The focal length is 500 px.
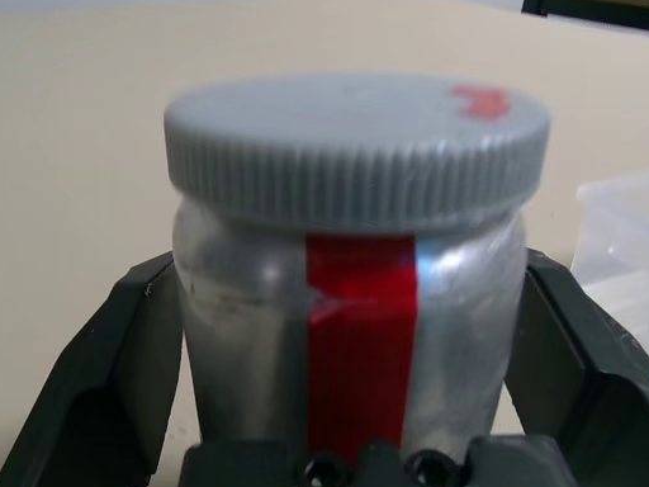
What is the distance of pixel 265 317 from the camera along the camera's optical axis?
2.67 inches

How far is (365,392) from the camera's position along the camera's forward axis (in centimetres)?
7.2

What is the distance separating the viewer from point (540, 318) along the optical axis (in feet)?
0.30

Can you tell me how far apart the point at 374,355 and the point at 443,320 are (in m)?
0.01

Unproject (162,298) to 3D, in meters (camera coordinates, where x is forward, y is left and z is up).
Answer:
(0.103, 0.034, -0.012)

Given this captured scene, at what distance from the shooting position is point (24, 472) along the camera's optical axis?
0.06m

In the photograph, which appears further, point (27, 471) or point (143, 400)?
point (143, 400)

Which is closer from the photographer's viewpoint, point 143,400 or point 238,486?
point 238,486

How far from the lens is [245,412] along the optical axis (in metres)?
0.08

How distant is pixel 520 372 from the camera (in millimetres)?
99

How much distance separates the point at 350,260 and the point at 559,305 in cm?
4.6

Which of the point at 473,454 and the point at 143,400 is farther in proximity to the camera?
the point at 143,400

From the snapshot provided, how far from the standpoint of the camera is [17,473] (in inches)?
2.48

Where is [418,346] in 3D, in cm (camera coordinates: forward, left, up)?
(7.0, -1.3, -1.4)

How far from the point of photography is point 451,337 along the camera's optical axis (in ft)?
0.23

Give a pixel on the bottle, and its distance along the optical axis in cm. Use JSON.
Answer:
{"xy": [347, 318], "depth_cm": 6.7}

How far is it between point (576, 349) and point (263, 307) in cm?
5.1

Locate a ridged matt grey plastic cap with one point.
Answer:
(356, 147)

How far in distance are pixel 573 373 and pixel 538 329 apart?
1.3cm
